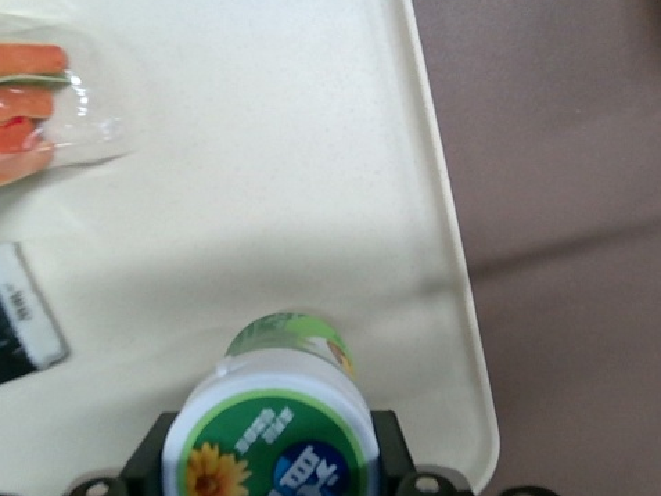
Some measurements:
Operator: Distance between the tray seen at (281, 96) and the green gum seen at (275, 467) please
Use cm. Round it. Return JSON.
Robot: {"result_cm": 15}
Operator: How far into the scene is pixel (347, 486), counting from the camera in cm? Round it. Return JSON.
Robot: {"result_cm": 13}
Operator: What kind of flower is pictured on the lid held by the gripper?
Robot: A yellow, daisy-like flower
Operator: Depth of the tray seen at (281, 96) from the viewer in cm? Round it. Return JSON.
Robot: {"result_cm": 22}
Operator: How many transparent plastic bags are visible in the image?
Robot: There is one transparent plastic bag visible.
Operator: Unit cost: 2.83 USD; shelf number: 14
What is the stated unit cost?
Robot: 2.83 USD
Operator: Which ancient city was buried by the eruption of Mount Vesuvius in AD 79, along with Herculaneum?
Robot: The ancient city of Pompeii was buried by that eruption.
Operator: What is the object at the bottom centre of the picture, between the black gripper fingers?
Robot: A white and green plastic container
